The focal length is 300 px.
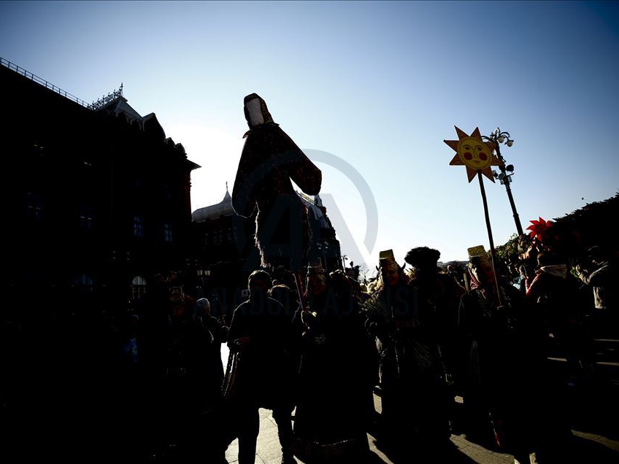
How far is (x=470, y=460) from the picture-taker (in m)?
3.13

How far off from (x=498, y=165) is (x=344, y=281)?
288 centimetres

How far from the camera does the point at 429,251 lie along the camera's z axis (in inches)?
145

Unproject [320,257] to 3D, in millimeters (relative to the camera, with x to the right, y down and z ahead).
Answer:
(149, 338, 4069)

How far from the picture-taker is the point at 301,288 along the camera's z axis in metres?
3.54

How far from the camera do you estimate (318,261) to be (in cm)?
370

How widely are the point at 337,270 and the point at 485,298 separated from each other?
1.59m

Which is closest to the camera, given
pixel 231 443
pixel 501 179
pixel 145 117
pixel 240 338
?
pixel 240 338

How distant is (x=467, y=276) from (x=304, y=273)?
2685 mm

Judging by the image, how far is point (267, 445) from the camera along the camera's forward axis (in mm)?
3923

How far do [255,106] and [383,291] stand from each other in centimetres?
262

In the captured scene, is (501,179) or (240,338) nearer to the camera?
(240,338)

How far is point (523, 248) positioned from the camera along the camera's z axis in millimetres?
6159

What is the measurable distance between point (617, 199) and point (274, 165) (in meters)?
14.6

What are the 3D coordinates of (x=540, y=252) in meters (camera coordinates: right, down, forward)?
(3.93, 0.36, 5.24)

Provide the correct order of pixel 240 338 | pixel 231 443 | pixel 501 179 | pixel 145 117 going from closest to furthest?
1. pixel 240 338
2. pixel 231 443
3. pixel 501 179
4. pixel 145 117

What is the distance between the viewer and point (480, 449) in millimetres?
3344

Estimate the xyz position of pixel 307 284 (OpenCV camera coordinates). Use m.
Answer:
(-0.02, 0.61, 3.52)

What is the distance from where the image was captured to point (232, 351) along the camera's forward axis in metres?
3.36

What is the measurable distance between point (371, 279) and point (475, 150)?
413 cm

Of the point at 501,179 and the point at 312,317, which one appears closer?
the point at 312,317

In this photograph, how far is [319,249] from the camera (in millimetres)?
4077
